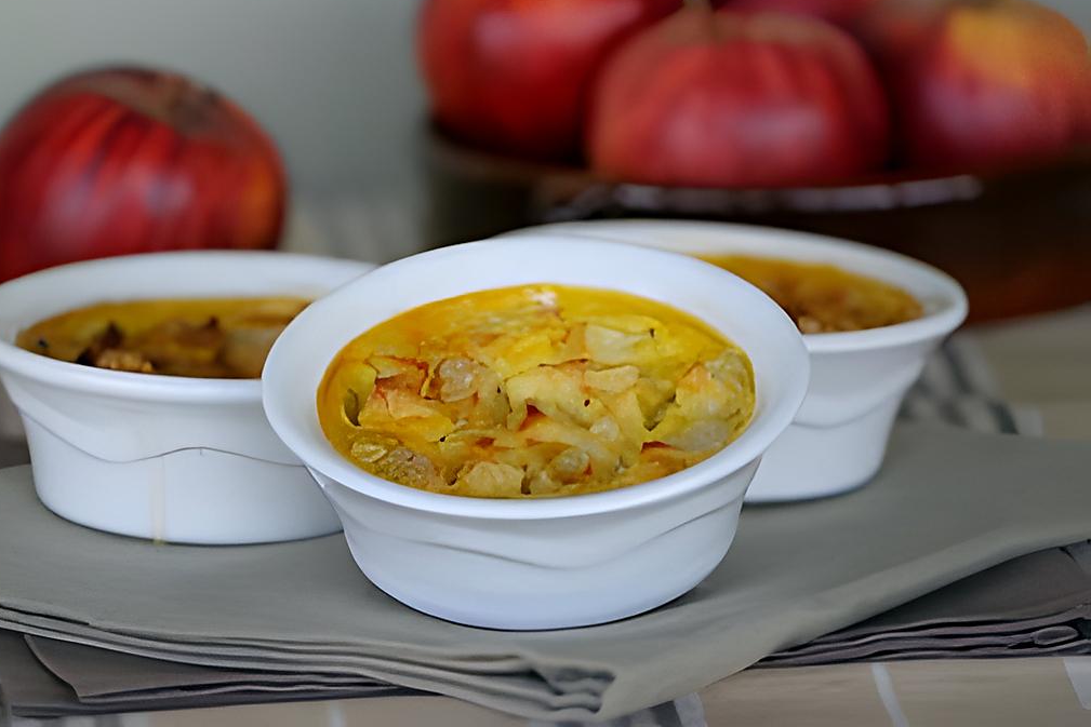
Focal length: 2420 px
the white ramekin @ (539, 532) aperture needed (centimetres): 10.0
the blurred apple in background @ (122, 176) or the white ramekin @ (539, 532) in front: white ramekin
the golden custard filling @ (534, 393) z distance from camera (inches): 20.7
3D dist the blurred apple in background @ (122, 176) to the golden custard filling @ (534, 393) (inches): 8.4
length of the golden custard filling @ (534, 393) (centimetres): 9.5
